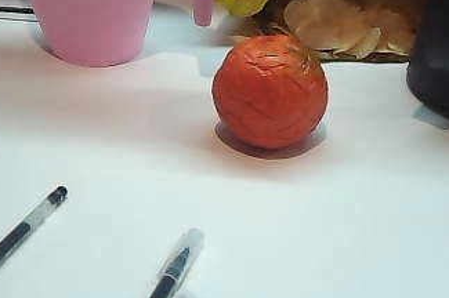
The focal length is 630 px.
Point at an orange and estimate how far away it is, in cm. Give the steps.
Pixel: (270, 83)
Endpoints: (213, 91), (326, 91)
Span in the image = 326 - 213 = 113 px
True span: about 7.1 cm
Distance = focal length * true span / span in the image = 630 * 7.1 / 113 = 39.6 cm
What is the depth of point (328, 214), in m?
0.36
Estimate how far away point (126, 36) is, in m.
0.51
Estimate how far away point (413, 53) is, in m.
0.48
